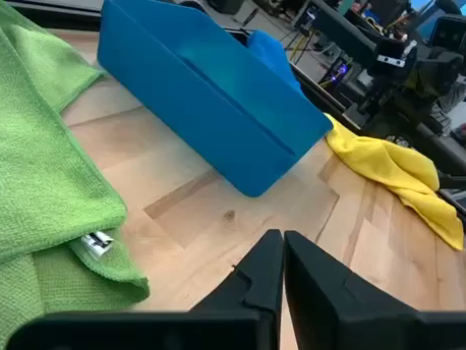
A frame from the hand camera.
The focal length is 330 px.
The camera is separated from the green towel at (18,260) by 14.2 cm.
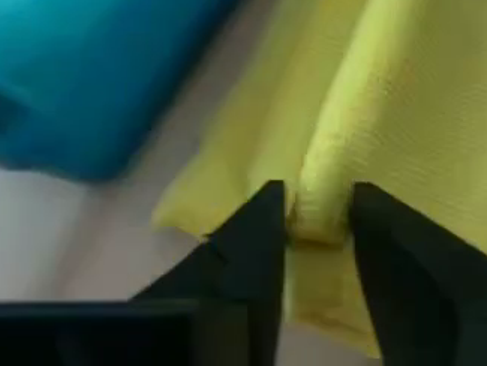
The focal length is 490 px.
The camera is separated from the yellow cloth at (415,87) by 13.4 cm.
